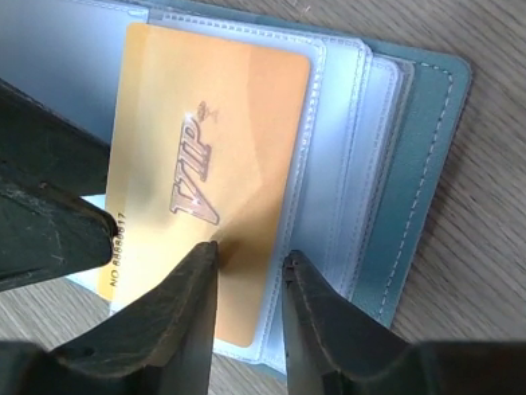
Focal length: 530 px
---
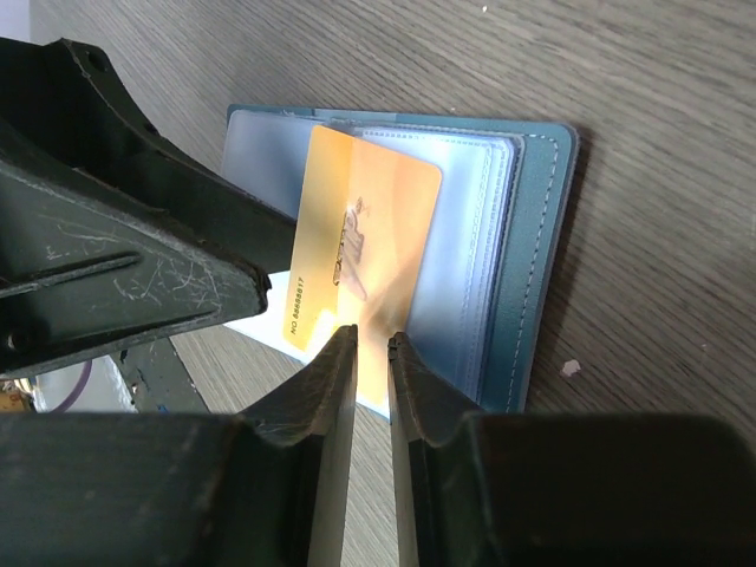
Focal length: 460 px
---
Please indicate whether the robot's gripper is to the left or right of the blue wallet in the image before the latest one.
Left.
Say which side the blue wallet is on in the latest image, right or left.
Right.
